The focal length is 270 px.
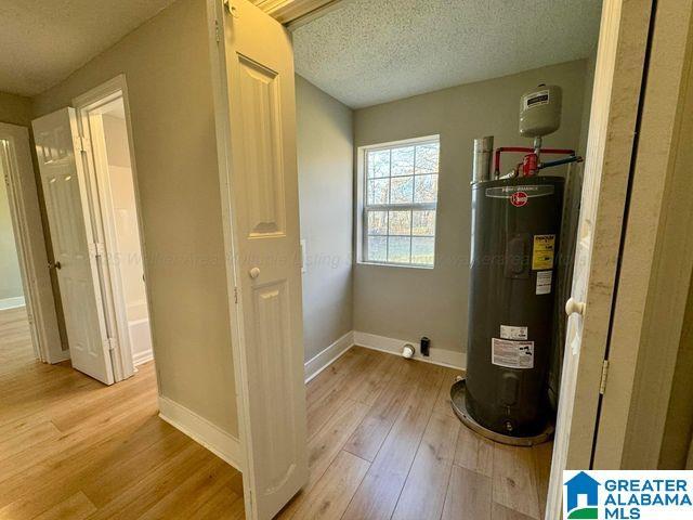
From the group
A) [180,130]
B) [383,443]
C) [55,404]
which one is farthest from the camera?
[55,404]

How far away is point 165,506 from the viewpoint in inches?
49.6

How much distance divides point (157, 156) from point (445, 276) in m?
2.21

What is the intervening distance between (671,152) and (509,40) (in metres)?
1.64

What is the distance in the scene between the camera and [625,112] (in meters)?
0.46

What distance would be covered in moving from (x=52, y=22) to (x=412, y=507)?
2981 mm

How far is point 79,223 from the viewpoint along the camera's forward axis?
2016mm

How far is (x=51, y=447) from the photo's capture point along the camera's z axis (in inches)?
62.4

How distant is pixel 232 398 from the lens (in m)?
1.45

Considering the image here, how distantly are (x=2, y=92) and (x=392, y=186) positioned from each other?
10.7 feet

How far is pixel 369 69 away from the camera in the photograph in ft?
6.26

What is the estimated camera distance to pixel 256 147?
95 centimetres

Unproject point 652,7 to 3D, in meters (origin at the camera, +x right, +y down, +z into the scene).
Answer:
(0.49, -0.41, 0.43)

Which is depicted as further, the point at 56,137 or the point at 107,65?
the point at 56,137

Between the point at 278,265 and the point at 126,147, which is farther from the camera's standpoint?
the point at 126,147

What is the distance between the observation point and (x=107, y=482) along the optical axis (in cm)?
138

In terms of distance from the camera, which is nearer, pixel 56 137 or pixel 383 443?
pixel 383 443

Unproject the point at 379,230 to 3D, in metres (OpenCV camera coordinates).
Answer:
(0.33, -0.30, 2.73)

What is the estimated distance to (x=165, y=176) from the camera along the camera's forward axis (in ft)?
4.80

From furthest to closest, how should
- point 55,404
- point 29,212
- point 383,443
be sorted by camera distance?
point 29,212
point 55,404
point 383,443

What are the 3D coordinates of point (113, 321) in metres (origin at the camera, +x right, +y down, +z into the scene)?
(-1.84, 0.48, 2.13)

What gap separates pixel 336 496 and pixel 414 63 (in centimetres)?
257

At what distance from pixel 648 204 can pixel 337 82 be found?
7.04ft
